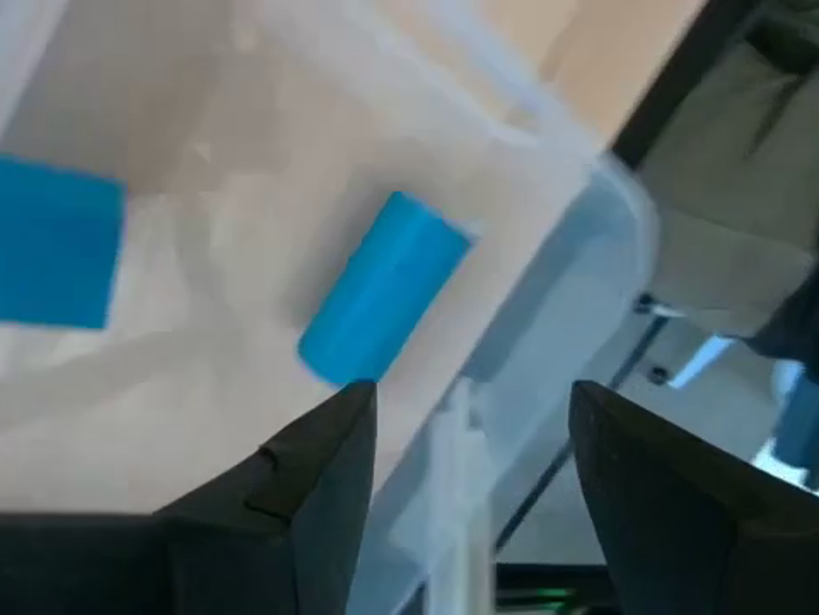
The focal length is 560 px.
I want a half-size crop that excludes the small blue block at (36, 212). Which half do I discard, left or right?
left

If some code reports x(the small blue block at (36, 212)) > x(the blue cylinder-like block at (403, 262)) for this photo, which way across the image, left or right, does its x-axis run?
left

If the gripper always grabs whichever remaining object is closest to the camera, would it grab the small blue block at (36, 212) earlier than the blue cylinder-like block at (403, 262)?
yes

